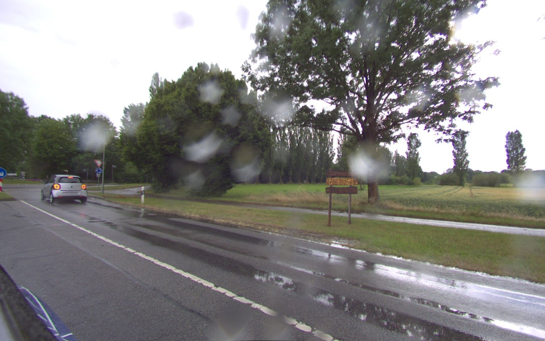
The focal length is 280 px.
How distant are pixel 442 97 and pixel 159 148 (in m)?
17.9

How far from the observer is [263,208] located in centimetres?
1450

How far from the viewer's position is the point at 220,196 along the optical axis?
74.0 ft

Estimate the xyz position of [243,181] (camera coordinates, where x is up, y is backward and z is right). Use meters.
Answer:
(-0.93, -22.35, -1.92)

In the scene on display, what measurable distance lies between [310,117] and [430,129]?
7.31m

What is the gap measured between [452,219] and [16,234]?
1450cm

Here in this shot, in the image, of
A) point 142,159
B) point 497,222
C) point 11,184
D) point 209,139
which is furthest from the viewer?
point 11,184

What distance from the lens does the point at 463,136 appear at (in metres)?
15.2

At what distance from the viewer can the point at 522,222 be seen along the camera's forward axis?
1032cm

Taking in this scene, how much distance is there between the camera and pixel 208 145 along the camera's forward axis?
20233mm

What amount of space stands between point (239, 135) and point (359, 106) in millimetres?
8602

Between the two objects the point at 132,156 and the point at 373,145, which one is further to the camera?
the point at 132,156

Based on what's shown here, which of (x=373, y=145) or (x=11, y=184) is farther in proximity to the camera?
(x=11, y=184)

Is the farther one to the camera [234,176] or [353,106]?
[234,176]

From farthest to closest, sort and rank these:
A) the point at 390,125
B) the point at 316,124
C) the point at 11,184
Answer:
1. the point at 11,184
2. the point at 316,124
3. the point at 390,125

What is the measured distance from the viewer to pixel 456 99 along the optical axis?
41.5ft

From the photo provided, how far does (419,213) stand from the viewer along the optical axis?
1247 centimetres

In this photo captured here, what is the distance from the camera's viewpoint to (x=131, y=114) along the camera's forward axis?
26.3 m

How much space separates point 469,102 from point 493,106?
316 centimetres

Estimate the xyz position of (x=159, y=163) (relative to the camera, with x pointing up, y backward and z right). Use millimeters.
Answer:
(467, -24290, -9373)

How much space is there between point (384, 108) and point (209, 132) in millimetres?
12903

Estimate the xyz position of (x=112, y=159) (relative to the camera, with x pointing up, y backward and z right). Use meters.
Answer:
(1.94, -59.11, -32.52)

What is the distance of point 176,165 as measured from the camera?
24.6 meters
